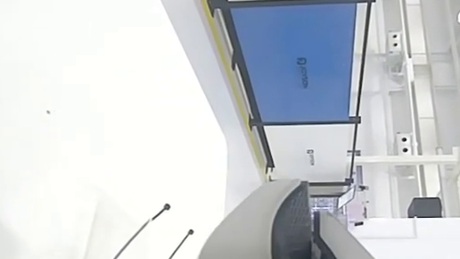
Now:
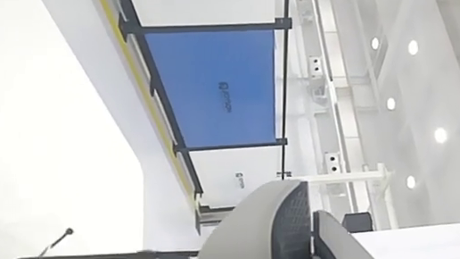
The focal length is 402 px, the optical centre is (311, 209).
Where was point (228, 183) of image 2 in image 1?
[299, 159]
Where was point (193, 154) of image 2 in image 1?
[268, 128]
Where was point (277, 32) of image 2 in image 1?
[360, 5]
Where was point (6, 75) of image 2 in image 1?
[115, 52]
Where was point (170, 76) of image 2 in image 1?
[251, 51]
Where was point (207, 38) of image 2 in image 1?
[289, 12]
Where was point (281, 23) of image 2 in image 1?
out of view
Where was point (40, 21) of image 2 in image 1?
out of view
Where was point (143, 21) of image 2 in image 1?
out of view
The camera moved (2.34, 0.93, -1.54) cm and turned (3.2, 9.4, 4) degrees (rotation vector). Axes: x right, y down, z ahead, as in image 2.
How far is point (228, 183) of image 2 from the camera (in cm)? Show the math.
Match in image 1: (299, 159)
Lens distortion: small
Without the rotation = (299, 159) rotated by (-3.2, -9.4, -4) degrees = (230, 184)
Shift in x = 230 - 228 = 2 px, too small to triangulate
Depth ≈ 281.9 cm
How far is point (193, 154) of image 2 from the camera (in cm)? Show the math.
Match in image 1: (268, 128)
Lens distortion: small
Without the rotation = (268, 128) rotated by (-3.2, -9.4, -4) degrees = (195, 154)
Shift in x = 195 - 193 = 2 px, too small to triangulate
Depth ≈ 260.1 cm
